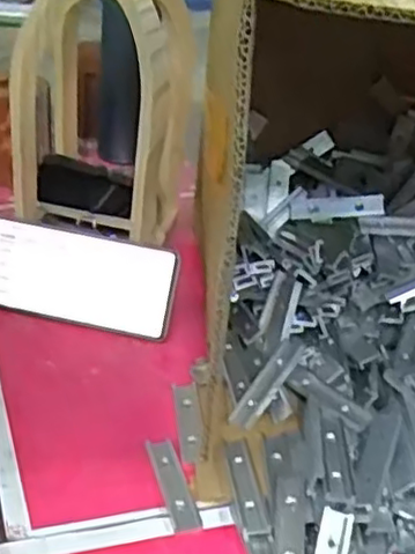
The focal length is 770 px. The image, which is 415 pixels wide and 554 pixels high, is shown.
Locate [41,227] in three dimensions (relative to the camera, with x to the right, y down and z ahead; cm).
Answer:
(-13.9, -4.1, 64.5)

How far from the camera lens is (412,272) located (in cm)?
66.4

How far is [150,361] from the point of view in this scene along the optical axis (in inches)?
24.30

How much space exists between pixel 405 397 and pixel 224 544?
0.168m

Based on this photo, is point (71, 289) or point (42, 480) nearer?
point (42, 480)

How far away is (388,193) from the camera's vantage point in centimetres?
69.3

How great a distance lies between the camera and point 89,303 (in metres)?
0.645

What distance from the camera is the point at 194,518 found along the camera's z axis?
486 mm

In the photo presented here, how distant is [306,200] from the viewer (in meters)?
0.711

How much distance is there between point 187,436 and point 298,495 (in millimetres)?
96

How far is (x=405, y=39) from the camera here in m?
0.718

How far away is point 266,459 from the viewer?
52.7 cm

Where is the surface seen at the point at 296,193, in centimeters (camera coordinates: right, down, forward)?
(8.1, -7.6, 71.9)

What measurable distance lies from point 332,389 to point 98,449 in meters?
0.175

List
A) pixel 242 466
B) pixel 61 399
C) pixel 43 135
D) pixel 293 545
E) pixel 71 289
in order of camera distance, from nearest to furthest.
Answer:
pixel 293 545 → pixel 242 466 → pixel 61 399 → pixel 71 289 → pixel 43 135

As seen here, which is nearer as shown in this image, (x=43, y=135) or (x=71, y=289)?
(x=71, y=289)

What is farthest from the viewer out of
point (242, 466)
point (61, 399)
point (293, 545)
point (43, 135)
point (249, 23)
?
point (43, 135)

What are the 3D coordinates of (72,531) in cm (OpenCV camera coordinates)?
(-8.3, 15.6, 46.5)

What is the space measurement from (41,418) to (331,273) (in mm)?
251

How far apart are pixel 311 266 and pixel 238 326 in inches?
3.04

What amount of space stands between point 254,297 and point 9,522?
0.907ft

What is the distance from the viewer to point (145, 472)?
1.692 feet
